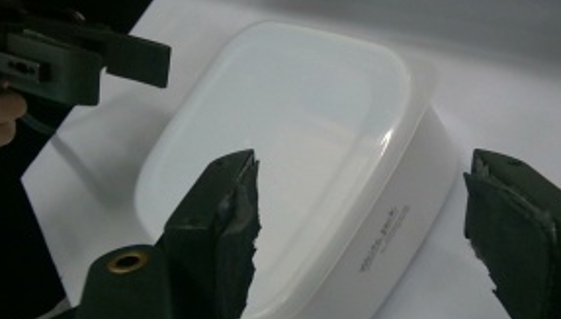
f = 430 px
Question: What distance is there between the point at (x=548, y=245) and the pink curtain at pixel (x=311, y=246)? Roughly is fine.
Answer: I can't find the pink curtain in this picture.

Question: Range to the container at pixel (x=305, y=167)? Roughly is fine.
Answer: 15 centimeters

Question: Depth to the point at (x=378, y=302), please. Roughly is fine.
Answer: 17 centimeters

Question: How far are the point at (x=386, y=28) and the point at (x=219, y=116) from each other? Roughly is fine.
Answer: 12 centimeters

